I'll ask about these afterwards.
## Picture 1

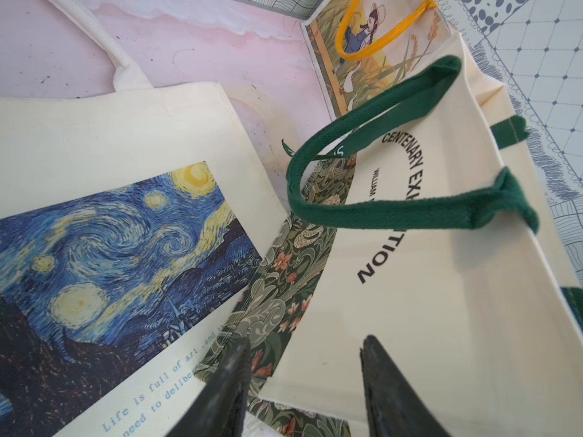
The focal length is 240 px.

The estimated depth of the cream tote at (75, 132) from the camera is 24.5 cm.
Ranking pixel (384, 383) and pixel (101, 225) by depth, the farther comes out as pixel (101, 225).
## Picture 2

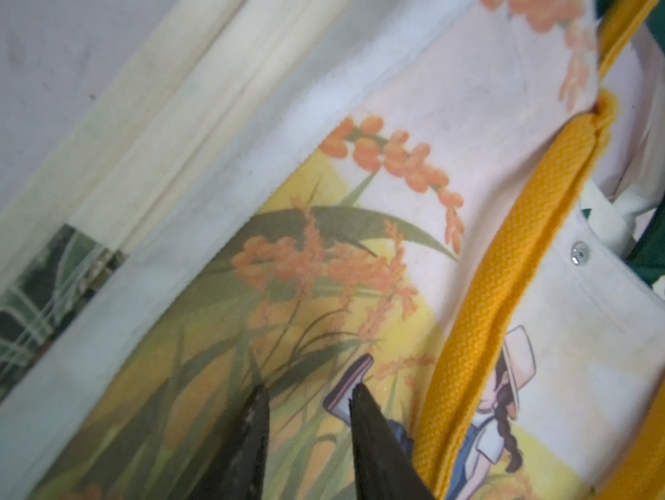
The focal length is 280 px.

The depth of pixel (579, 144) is 11.2 cm.
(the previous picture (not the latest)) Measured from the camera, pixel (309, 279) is 20.2 cm away.
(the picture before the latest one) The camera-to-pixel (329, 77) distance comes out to 54.4 cm.
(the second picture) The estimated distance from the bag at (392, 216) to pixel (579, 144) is 7.6 cm.
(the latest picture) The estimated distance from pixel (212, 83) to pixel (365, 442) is 10.5 cm.
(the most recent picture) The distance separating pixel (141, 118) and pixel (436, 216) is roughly 10.4 cm.
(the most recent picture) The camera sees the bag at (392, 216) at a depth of 10.4 cm.
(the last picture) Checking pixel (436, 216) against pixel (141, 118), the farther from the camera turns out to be pixel (436, 216).
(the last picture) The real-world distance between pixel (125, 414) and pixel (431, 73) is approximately 13.6 cm.
